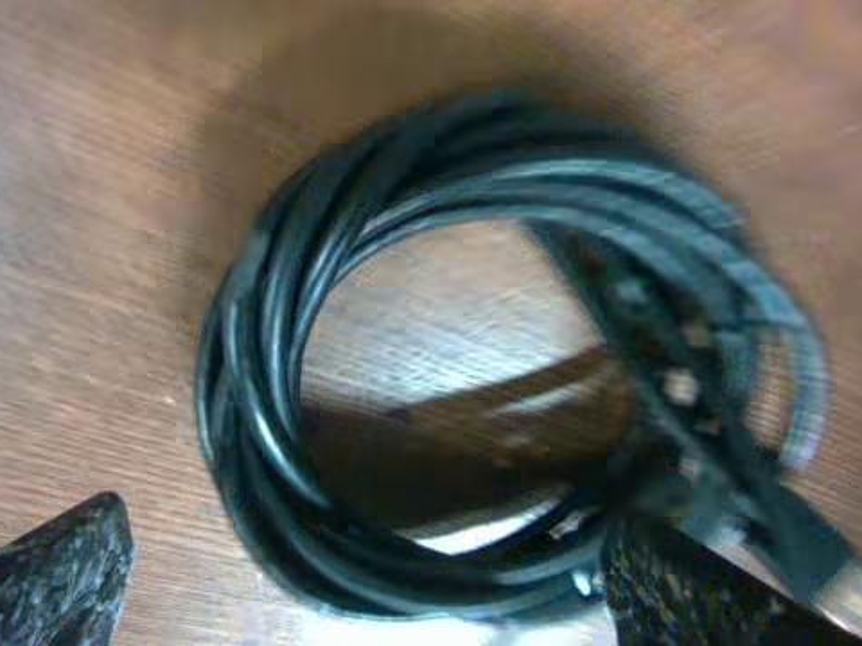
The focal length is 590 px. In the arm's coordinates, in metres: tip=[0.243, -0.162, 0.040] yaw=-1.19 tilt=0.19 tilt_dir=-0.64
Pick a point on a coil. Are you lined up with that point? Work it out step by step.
Coil: pixel (243, 359)
Going straight down, the gripper lands at: (340, 389)
Error right in the picture ≈ -0.020 m
Error up in the picture ≈ 0.020 m
Picture right, in the arm's axes = (cos(yaw), sin(yaw)) = (cos(-1.19), sin(-1.19)) = (0.372, -0.928)
Picture up, in the arm's axes = (-sin(yaw), cos(yaw)) = (0.928, 0.372)
Move = error right · picture right + error up · picture up = -0.020 · (0.372, -0.928) + 0.020 · (0.928, 0.372) = (0.011, 0.026) m
Goal = tip + move = (0.243, -0.162) + (0.011, 0.026) = (0.254, -0.136) m
Distance to move = √(0.011² + 0.026²) = 0.028 m
Lined up (within 0.02 m)? 0.028 ≥ 0.02, so no
